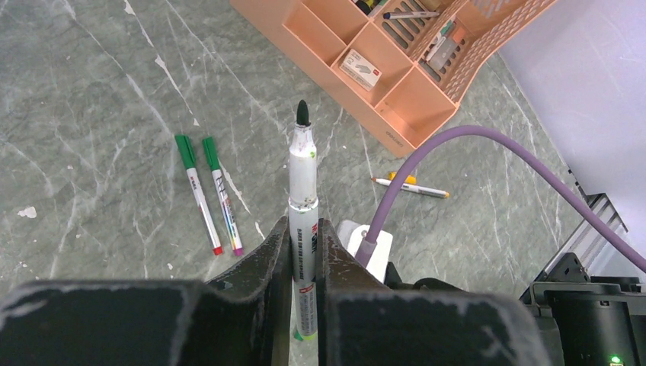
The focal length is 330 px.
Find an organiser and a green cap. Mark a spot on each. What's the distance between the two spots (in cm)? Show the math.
Organiser: pixel (315, 28), depth ≈ 42.9 cm
Green cap: pixel (209, 144), depth ≈ 37.7 cm
Offset across the image ≈ 19.8 cm
Depth offset = 42.9 − 37.7 = 5.2 cm
Straight-line distance = √(offset across the image² + depth offset²) = √(19.8² + 5.2²) = 20.5 cm
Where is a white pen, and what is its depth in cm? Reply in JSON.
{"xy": [424, 191], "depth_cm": 49.2}
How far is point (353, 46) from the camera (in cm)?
45.4
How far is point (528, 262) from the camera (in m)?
0.552
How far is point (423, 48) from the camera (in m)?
0.471
